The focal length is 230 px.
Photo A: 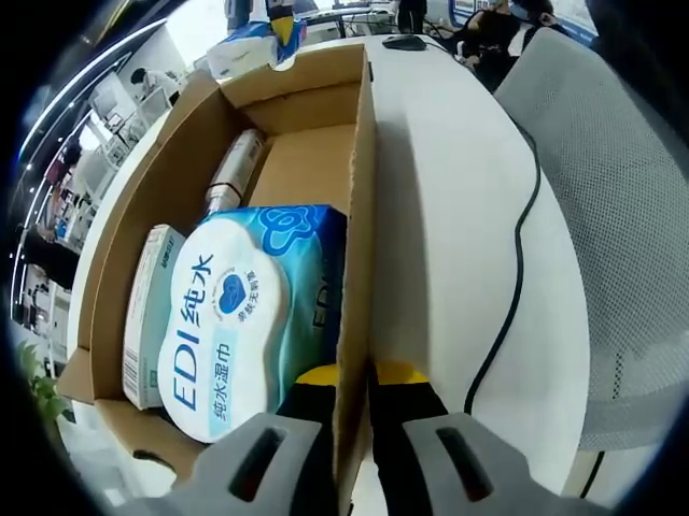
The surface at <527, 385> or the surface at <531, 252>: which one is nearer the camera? surface at <527, 385>
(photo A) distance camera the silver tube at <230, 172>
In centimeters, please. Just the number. 16.3
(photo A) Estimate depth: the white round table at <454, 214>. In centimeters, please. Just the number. 14.8
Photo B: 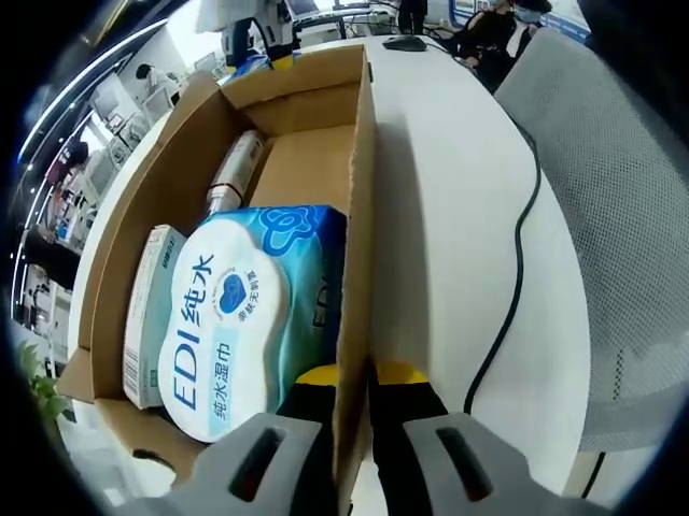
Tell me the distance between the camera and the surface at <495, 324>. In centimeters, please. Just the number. 11.5
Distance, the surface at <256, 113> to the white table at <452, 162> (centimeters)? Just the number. 19.9
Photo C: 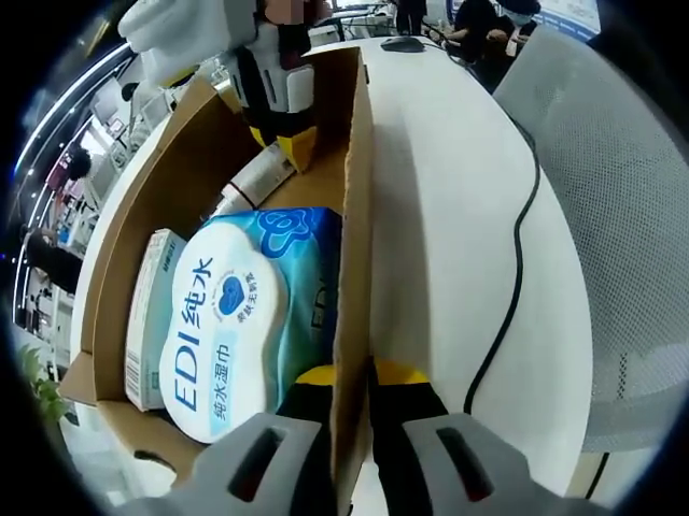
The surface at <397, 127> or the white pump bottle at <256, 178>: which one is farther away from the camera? surface at <397, 127>
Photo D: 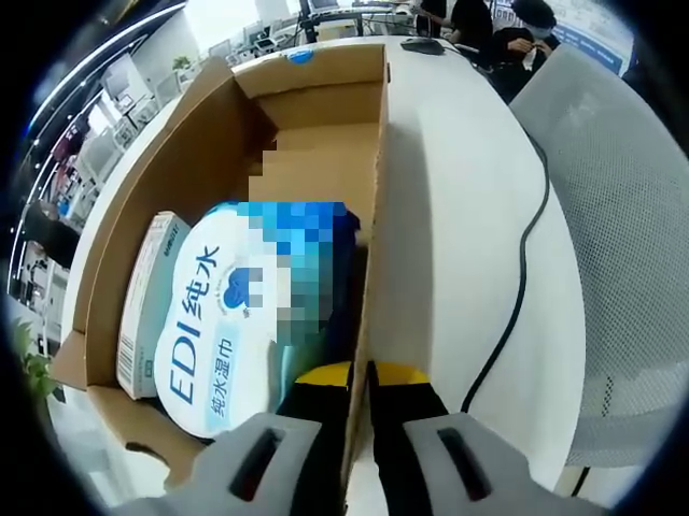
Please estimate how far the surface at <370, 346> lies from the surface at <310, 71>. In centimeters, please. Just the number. 22.3
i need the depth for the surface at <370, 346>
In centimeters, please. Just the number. 12.2
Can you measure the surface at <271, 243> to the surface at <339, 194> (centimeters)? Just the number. 9.1
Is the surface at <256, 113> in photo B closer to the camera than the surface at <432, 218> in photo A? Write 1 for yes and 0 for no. 0
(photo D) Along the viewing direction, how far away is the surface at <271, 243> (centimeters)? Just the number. 8.8
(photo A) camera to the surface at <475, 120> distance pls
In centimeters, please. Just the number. 19.1
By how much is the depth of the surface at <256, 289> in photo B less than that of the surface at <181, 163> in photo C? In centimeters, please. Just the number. 5.0
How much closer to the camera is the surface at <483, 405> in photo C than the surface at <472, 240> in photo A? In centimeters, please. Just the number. 4.3
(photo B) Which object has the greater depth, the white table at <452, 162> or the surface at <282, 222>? white table at <452, 162>
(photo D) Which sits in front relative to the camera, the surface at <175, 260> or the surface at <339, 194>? surface at <175, 260>
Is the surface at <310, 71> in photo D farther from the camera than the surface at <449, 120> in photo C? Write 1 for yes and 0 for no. 0
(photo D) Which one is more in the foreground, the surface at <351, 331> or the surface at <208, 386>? surface at <208, 386>
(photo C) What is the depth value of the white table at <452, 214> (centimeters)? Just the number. 14.8
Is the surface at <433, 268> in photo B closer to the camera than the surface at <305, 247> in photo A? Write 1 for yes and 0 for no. 0
